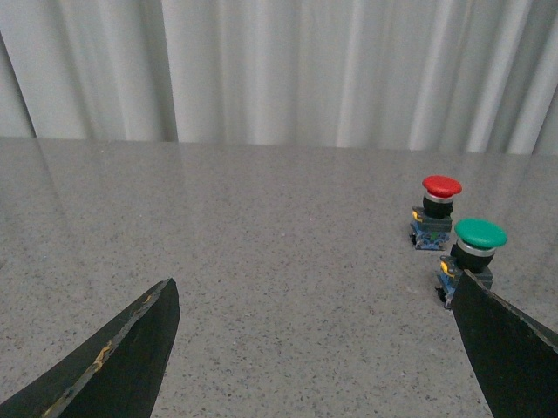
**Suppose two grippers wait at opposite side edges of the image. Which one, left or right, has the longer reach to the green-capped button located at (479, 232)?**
Left

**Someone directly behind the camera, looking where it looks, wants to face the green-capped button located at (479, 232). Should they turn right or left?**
Right

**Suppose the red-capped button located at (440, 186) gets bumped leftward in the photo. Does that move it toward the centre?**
Yes

